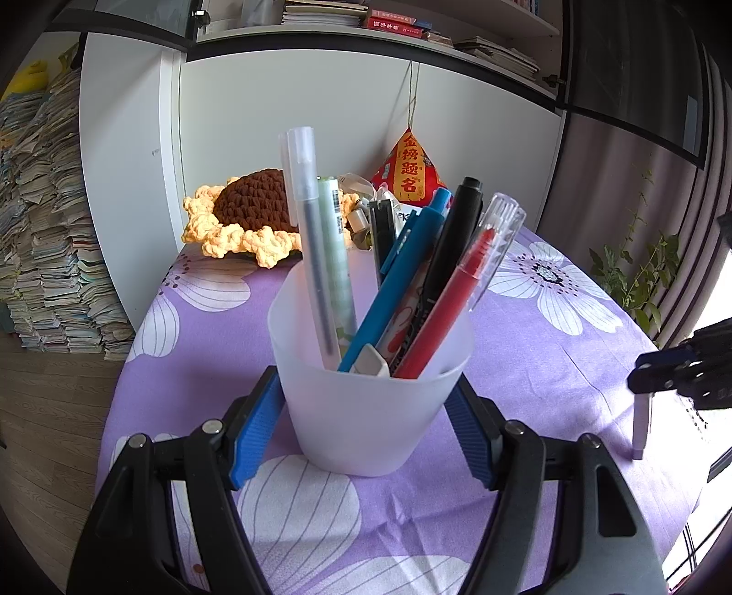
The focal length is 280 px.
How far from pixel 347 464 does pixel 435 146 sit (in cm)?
69.0

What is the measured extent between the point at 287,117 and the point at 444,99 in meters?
0.367

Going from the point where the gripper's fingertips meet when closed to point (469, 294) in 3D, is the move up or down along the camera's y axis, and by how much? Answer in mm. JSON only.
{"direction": "up", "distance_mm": 36}

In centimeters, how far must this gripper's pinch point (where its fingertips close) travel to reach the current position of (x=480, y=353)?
12.3

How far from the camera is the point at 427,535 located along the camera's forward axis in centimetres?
10.2

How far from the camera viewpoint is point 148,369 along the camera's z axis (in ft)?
0.519

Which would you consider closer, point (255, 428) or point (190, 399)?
point (255, 428)

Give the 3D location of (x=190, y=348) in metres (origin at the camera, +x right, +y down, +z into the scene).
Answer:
(-0.137, 0.038, 0.183)

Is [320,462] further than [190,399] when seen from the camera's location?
No

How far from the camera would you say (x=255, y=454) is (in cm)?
7.7

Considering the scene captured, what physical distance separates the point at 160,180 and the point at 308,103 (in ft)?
1.140

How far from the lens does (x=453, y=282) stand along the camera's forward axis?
9.3cm

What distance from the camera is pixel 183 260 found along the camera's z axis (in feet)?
0.900

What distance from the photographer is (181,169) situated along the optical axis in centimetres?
47.1

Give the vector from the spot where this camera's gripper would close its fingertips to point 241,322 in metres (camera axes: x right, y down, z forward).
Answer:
(-0.104, -0.016, 0.085)

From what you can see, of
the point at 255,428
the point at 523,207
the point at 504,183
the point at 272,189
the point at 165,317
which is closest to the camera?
the point at 255,428

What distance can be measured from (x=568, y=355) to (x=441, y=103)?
61.1 centimetres

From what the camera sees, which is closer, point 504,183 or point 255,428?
point 255,428

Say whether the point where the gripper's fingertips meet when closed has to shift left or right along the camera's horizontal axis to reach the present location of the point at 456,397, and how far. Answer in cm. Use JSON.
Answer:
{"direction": "right", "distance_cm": 3.4}

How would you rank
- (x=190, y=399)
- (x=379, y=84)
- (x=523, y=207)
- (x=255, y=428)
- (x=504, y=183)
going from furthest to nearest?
(x=523, y=207) → (x=504, y=183) → (x=379, y=84) → (x=190, y=399) → (x=255, y=428)

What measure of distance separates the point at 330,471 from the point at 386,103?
654 millimetres

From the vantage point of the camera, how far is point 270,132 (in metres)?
0.493

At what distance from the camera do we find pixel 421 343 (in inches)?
3.82

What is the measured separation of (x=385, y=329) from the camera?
0.362 ft

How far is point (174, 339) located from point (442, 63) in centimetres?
74.7

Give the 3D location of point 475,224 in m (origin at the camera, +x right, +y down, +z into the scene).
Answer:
(0.040, -0.027, 0.095)

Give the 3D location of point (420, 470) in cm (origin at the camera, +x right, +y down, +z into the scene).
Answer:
(2.9, 9.5, 13.3)
